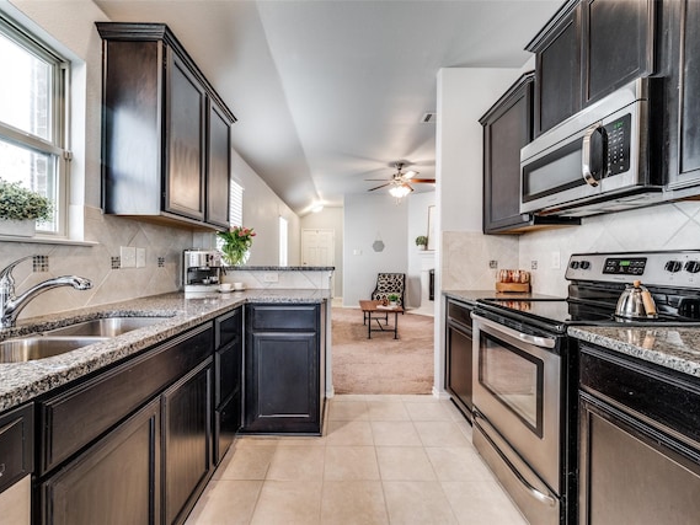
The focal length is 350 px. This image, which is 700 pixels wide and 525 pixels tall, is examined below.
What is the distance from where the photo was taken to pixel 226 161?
2824mm

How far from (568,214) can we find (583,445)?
1382mm

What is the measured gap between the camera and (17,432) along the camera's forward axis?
2.16ft

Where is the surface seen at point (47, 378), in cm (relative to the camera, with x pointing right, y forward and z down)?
(-64, 72, 25)

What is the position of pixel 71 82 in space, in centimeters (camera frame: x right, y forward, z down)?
(-140, 171, -90)

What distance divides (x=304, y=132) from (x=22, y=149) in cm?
313

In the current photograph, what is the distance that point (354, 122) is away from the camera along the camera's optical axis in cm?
401

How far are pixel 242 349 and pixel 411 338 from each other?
329 cm

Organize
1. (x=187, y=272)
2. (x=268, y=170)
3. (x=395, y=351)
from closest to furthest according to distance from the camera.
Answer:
(x=187, y=272) < (x=395, y=351) < (x=268, y=170)

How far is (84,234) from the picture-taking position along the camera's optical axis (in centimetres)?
169

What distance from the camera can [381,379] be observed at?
11.0 feet

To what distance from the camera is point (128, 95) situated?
182 cm

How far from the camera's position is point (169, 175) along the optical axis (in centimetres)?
187

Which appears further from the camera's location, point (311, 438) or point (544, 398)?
point (311, 438)

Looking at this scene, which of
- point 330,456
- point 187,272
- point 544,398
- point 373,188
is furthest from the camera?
point 373,188

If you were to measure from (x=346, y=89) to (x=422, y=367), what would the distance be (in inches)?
114

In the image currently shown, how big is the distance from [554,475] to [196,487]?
4.92ft

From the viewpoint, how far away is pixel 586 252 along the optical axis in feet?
7.10

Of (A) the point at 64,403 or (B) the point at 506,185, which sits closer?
(A) the point at 64,403

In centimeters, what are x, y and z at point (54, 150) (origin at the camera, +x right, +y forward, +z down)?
(-139, 160, -53)

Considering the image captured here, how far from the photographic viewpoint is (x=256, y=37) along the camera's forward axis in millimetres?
2404

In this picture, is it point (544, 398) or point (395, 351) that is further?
point (395, 351)

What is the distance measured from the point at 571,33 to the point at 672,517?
1989 mm
